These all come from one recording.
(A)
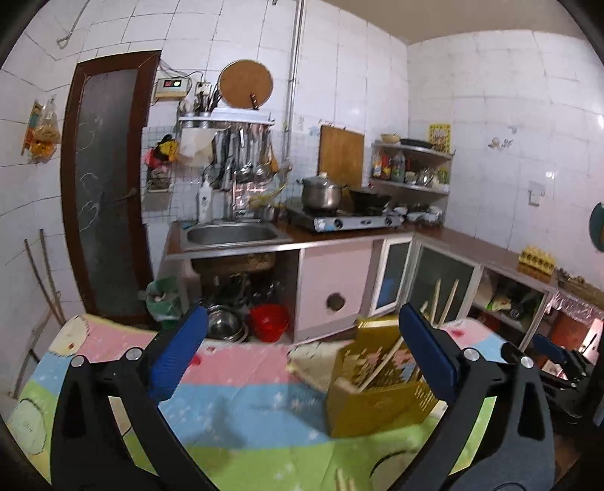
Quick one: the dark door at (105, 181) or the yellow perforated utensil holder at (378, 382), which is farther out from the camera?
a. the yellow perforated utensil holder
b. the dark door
b. the dark door
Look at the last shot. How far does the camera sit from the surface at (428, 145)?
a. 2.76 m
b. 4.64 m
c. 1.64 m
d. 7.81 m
c. 1.64 m
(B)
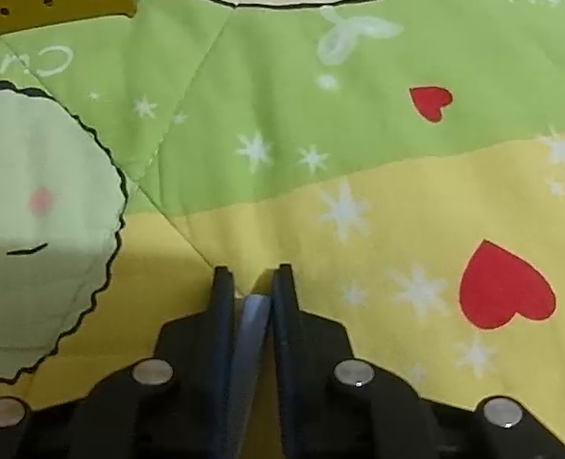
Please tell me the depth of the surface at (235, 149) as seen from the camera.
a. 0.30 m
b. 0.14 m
b. 0.14 m
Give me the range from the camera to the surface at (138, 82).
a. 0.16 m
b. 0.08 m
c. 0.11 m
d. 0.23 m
a. 0.16 m
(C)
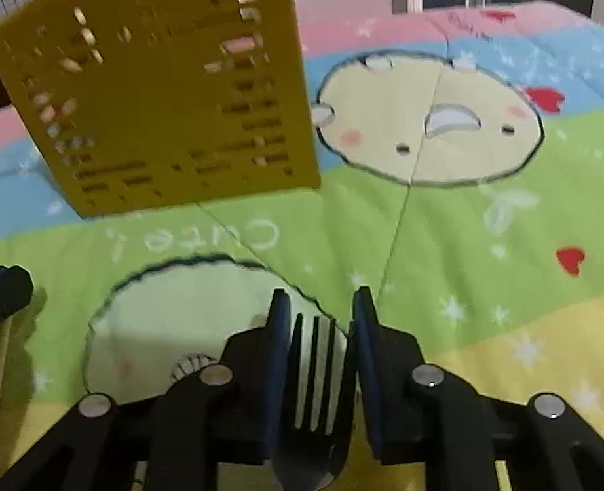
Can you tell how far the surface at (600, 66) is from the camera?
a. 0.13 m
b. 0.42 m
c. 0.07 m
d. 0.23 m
d. 0.23 m
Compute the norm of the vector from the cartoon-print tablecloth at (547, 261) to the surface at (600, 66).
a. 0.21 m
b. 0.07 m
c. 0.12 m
a. 0.21 m
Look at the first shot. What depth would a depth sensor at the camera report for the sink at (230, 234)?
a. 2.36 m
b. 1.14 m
b. 1.14 m
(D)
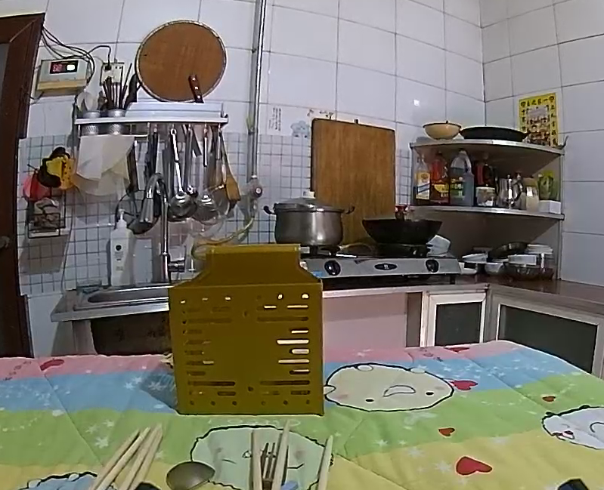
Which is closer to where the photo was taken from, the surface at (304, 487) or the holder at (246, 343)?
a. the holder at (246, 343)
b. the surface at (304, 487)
b. the surface at (304, 487)
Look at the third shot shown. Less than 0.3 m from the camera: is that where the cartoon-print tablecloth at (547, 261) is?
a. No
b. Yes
b. Yes
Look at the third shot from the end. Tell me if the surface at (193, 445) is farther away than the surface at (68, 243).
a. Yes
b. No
b. No
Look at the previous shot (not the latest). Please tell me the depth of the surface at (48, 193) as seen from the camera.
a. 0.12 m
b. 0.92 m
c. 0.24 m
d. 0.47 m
c. 0.24 m
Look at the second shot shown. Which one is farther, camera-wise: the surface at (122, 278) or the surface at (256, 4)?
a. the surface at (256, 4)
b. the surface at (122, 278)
a. the surface at (256, 4)
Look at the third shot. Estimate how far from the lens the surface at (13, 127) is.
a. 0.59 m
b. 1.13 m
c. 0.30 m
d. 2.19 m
c. 0.30 m
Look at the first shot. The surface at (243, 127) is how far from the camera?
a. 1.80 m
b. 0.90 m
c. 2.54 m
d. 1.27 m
d. 1.27 m
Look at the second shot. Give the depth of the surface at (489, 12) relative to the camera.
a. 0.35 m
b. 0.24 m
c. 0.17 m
c. 0.17 m
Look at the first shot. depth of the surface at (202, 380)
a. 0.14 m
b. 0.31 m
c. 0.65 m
b. 0.31 m
